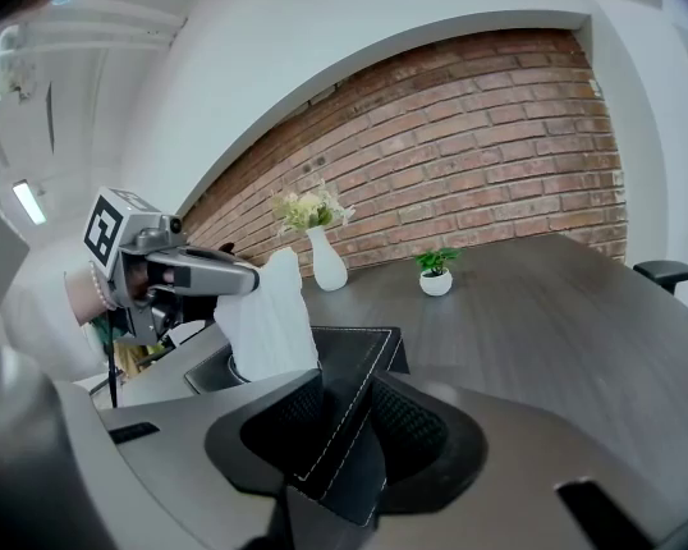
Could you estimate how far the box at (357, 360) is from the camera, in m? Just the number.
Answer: 0.133
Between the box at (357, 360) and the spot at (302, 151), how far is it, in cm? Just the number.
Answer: 81.3
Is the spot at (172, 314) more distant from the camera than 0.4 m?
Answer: No
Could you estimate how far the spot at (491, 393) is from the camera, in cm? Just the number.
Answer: 14.6
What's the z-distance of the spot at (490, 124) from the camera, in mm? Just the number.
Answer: 407
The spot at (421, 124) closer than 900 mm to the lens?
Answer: Yes
